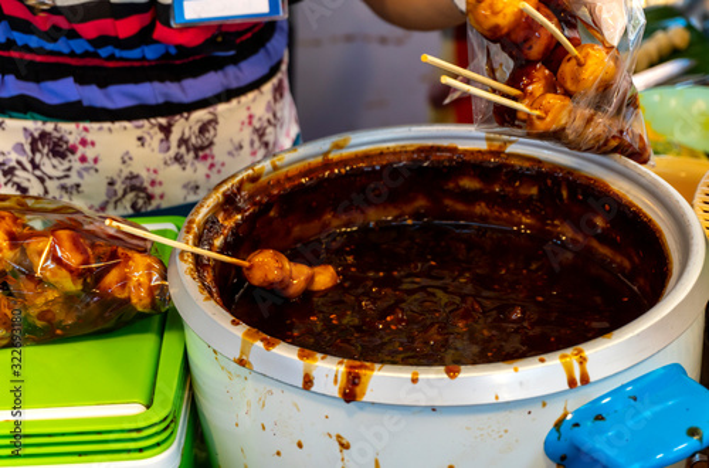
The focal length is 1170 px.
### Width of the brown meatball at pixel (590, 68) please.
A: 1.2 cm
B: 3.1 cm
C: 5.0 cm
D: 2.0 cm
B

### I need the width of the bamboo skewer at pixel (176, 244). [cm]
0.4 cm.

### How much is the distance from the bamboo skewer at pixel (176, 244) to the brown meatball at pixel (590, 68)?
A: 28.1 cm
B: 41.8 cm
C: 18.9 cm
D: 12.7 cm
A

